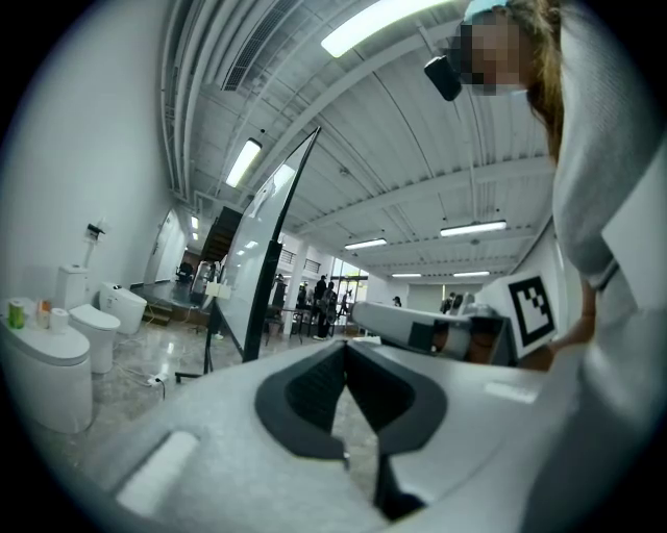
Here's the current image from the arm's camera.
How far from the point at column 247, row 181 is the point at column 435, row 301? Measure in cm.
Straight line: 574.7 cm.
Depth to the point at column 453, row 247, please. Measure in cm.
Close to 334.3 cm.
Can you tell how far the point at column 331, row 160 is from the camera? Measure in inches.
About 72.9 in.
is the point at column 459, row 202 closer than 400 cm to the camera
Yes
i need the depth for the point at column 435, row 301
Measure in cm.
Somewhere near 443.0 cm.
